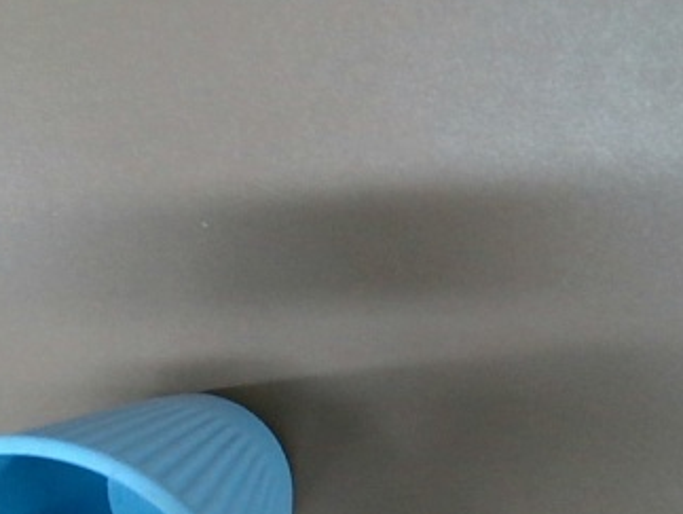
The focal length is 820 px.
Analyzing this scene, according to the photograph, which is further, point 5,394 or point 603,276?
point 5,394

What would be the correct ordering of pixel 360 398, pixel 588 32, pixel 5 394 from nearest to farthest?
pixel 588 32 < pixel 360 398 < pixel 5 394

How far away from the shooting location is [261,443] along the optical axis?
0.214 m

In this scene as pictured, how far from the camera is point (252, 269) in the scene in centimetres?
23.5

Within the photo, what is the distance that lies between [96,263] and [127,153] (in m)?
0.035

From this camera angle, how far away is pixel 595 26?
8.30 inches

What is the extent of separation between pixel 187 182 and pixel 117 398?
0.070 m

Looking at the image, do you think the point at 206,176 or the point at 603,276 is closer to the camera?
the point at 603,276

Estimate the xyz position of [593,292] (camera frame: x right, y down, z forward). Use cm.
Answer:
(6.6, 1.0, 21.6)

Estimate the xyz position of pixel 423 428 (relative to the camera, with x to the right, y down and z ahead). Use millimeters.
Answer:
(23, 48, 229)

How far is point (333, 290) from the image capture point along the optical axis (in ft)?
0.757

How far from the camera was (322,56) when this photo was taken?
0.741ft

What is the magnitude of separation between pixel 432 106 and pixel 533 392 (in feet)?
0.267

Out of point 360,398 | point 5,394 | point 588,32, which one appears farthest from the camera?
point 5,394

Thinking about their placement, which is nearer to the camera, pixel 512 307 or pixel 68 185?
pixel 512 307

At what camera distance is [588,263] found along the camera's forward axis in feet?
0.707

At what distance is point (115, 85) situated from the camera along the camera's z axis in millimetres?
239

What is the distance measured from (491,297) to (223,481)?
3.78 inches

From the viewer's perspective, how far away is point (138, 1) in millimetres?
235

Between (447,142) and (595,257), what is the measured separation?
0.160ft

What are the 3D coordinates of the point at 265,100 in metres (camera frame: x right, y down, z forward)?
(-0.021, -0.043, 0.230)

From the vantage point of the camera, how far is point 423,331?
0.742 feet

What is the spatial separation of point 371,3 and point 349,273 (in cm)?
7.3
